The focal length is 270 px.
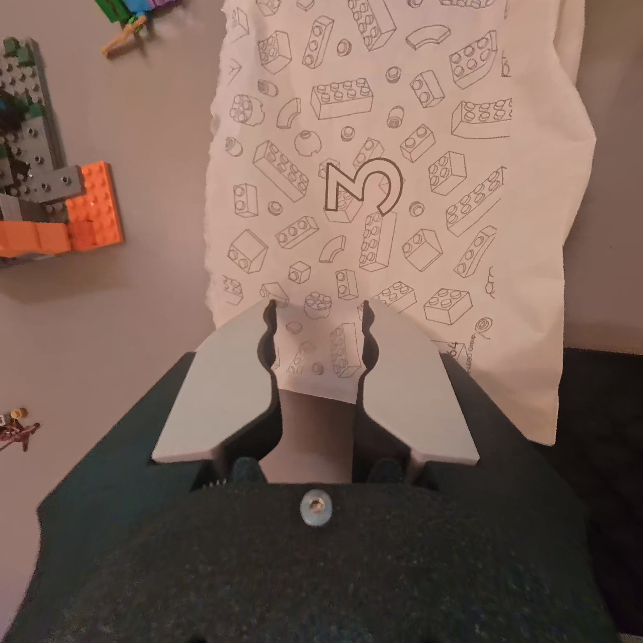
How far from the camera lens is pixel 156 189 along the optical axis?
16.1 cm

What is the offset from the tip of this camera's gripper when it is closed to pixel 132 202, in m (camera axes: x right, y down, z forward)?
(-0.114, -0.063, 0.021)

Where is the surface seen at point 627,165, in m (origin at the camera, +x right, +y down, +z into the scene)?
(0.137, -0.070, 0.120)

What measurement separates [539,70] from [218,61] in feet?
0.502

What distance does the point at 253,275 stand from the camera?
0.146 m

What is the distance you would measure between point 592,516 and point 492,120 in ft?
0.573

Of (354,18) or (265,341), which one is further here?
(354,18)

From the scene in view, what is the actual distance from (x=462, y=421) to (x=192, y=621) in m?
0.065

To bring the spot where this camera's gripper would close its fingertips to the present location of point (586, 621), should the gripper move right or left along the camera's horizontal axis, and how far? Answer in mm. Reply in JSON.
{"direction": "right", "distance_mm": 41}

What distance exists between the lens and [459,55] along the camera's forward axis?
0.371ft

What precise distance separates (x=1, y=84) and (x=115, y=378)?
0.639ft

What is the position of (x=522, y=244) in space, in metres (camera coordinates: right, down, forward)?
(0.075, -0.029, 0.101)

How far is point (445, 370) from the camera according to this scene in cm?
8.5

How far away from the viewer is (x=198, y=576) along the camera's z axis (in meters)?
0.041

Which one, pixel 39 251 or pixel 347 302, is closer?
pixel 347 302

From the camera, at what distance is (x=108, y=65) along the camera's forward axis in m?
0.159

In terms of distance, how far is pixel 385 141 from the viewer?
12.5 centimetres

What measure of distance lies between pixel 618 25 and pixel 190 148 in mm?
209

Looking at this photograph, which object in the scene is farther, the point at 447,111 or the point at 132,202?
the point at 132,202

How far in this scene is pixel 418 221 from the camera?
0.403ft

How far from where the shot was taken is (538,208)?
0.326 feet

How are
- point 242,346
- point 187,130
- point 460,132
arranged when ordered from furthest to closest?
1. point 187,130
2. point 460,132
3. point 242,346

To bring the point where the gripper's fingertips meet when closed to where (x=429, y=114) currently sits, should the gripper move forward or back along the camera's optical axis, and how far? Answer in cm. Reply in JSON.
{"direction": "back", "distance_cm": 2.5}

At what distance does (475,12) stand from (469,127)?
0.046m

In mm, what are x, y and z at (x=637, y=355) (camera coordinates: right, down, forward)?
(144, 15, 123)

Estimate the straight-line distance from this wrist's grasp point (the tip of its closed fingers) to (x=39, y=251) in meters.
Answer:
0.170

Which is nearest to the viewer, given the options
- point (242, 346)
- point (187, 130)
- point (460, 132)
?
point (242, 346)
